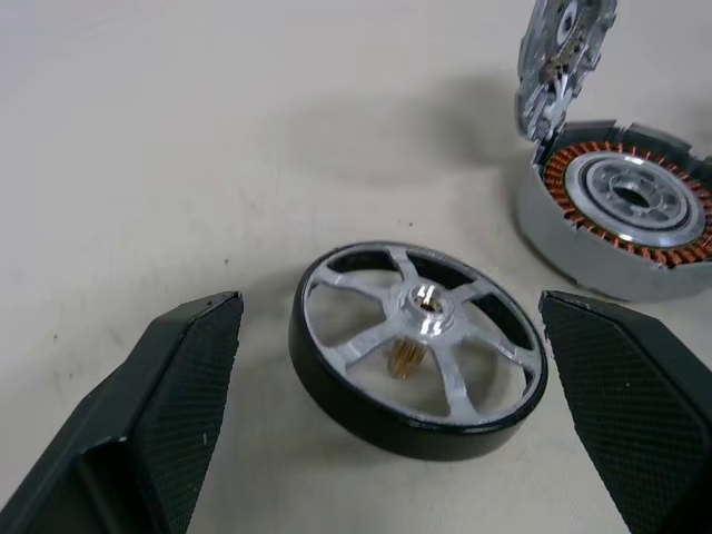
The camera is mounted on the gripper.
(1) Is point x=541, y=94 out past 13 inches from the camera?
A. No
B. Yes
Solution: A. No
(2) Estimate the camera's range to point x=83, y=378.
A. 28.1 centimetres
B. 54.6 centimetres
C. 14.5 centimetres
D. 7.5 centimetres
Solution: C. 14.5 centimetres
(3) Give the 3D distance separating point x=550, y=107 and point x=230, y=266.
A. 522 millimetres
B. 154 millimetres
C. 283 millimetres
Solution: B. 154 millimetres
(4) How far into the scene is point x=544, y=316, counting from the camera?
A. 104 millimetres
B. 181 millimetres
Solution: A. 104 millimetres
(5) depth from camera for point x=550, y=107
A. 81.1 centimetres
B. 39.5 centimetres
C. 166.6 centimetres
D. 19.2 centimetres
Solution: D. 19.2 centimetres
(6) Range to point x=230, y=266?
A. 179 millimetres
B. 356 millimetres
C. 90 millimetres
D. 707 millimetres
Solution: A. 179 millimetres
